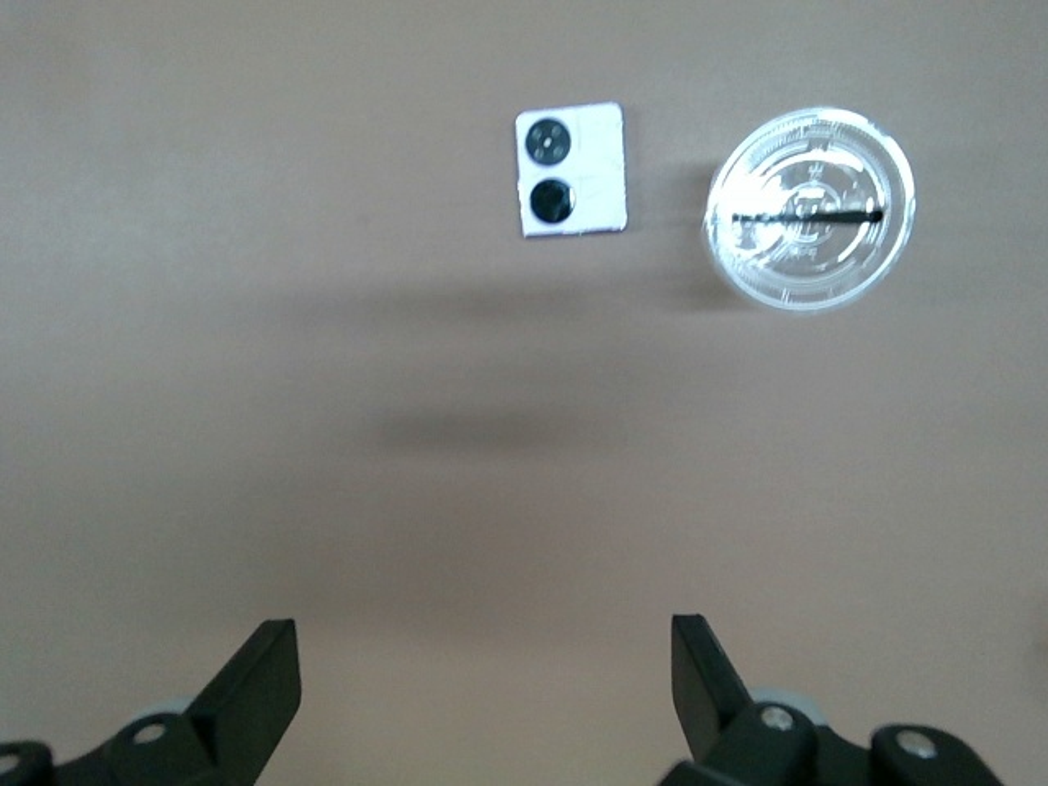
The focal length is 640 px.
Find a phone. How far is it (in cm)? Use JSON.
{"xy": [572, 171], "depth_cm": 44.7}
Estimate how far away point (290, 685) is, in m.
0.14
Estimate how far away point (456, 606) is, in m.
0.55
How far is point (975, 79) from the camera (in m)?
0.41
